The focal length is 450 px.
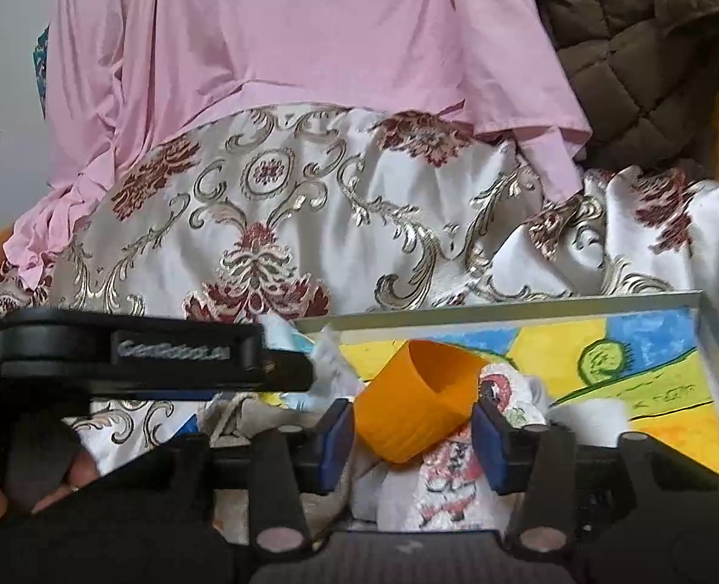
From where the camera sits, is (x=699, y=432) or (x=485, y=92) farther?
(x=485, y=92)

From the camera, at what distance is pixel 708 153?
1.223 ft

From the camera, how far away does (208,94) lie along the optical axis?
2.711ft

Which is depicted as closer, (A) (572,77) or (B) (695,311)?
(B) (695,311)

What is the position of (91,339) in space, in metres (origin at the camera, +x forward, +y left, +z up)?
(0.106, 0.074, -0.012)

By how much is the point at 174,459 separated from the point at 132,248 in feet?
1.469

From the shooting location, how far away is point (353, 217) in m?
0.421

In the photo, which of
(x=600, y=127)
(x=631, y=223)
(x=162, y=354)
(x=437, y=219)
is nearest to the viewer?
(x=162, y=354)

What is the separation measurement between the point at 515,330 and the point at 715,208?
0.194 m

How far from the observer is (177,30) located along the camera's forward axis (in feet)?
2.575

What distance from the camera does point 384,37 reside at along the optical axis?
0.729 m

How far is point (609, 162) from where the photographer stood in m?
0.463

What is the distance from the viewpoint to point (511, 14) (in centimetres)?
44.2

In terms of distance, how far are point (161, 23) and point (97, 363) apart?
0.963m

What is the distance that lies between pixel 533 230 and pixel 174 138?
1.749 feet

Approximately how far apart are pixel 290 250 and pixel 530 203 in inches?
9.66

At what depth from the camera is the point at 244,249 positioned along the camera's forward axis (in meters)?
0.439

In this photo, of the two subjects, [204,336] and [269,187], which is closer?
[204,336]

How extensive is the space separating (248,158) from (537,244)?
0.341m

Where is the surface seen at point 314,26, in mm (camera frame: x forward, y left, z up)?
(734, 96, 494)

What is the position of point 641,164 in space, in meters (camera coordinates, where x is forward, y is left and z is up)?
(0.427, -0.319, 0.151)

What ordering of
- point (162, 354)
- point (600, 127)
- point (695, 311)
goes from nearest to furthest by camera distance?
point (162, 354) < point (695, 311) < point (600, 127)

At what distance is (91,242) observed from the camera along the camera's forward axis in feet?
1.630
